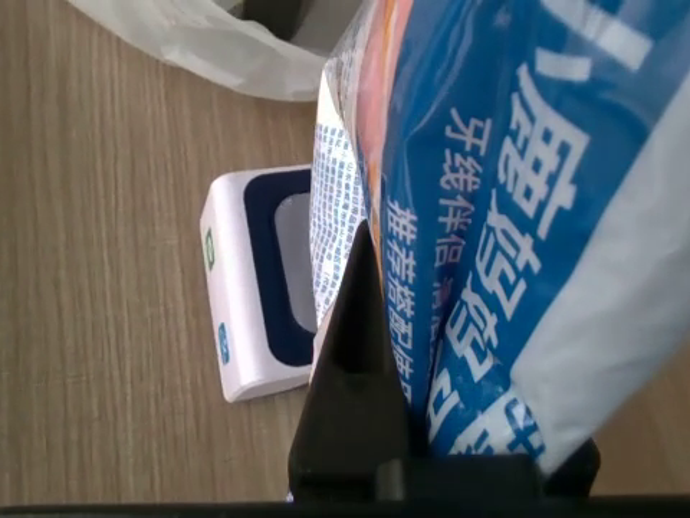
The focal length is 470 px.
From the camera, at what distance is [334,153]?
0.120 m

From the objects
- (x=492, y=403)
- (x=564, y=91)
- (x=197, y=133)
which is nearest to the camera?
(x=564, y=91)

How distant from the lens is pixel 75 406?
20.5cm

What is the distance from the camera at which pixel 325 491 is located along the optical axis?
2.67 inches

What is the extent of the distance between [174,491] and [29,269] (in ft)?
0.390

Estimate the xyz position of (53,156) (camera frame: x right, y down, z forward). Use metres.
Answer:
(-0.145, -0.051, 0.239)

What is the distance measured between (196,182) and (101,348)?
0.097 metres

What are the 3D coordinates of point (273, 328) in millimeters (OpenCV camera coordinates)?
(-27, 27, 184)

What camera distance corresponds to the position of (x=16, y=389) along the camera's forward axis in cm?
20.1

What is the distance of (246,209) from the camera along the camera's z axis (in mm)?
200

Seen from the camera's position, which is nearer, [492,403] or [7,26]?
[492,403]

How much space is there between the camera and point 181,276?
9.35 inches

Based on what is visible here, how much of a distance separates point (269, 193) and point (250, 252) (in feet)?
0.096

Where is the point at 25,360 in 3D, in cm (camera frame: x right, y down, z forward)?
(-13.7, 4.3, 20.6)

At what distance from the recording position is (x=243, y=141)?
0.275 metres

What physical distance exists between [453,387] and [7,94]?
10.81 inches

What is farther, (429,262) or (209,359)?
(209,359)

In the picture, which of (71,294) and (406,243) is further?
(71,294)

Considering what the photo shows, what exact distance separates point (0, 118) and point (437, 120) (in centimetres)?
26.4

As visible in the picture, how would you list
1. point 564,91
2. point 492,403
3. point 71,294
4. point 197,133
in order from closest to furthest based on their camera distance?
point 564,91
point 492,403
point 71,294
point 197,133

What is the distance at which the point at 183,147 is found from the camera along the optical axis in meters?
0.262

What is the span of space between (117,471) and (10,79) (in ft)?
0.659

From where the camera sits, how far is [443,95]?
4.9 cm
